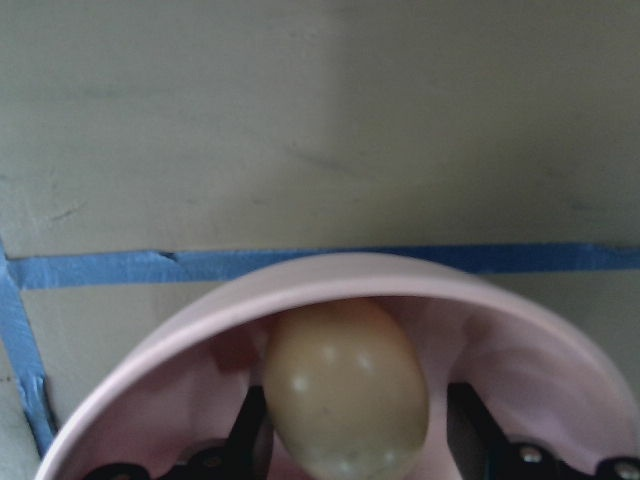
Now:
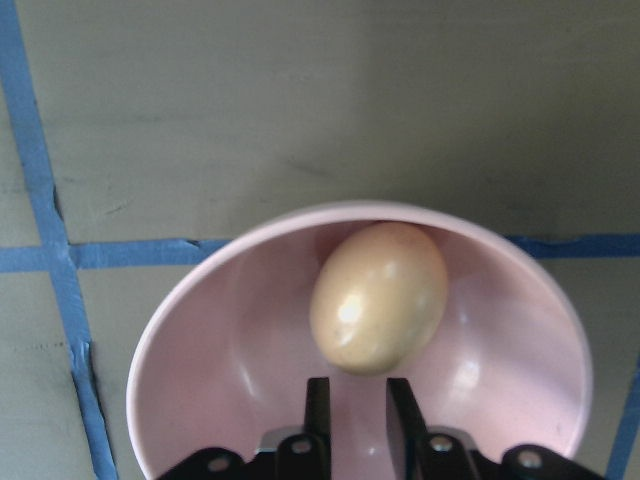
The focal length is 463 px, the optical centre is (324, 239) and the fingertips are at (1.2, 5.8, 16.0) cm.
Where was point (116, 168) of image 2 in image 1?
[61, 160]
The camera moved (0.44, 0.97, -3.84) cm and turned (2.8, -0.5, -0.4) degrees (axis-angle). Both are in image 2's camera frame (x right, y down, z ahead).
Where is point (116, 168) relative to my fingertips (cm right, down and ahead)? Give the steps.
Match in image 1: (61, 160)
Lens distortion: small
Corrected for the turn = (61, 160) rotated by (-2.8, 0.5, 0.4) degrees = (69, 182)
Shift in x = 69 - 116 = -47 px
Pixels from centre = 69 - 324 = -255 px
Depth = (focal length * move right - pixels from centre * move ahead) / shift = (463 * 0.44 - (-255) * (-3.84)) / (-47) = (203.72 - 979.2) / (-47) = -775.48 / (-47) = 16.5 cm
Right of the camera = (x - centre x) * depth / focal length = (116 - 324) * 16.5 / 463 = -7.4 cm
Down from the camera = (y - centre y) * depth / focal length = (168 - 239) * 16.5 / 463 = -2.5 cm
From the fingertips = (right, down, depth) - fingertips = (-7.4, -2.5, 16.5) - (1.2, 5.8, 16.0) = (-8.6, -8.3, 0.5) cm
Between the fingers? no
